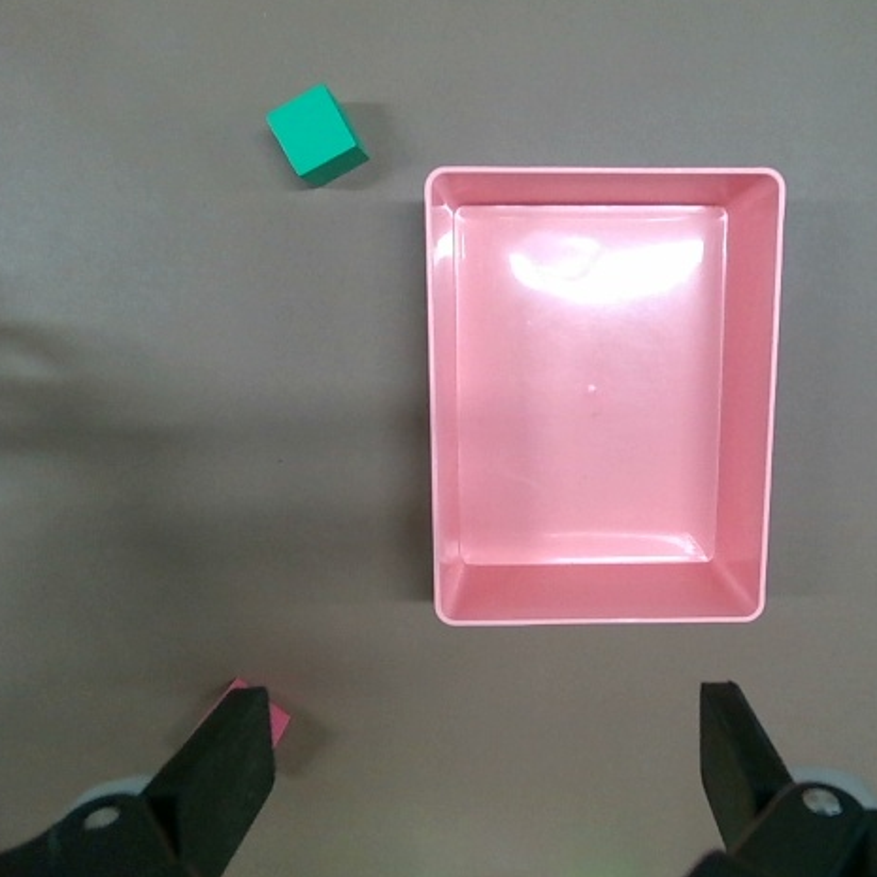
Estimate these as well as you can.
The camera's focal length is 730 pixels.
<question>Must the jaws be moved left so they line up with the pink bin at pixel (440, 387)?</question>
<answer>Yes.</answer>
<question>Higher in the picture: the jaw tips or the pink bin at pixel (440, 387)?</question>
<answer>The pink bin at pixel (440, 387).</answer>
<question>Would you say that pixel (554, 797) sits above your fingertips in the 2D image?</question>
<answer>No.</answer>
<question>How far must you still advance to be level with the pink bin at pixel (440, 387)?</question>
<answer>About 14.9 in.</answer>
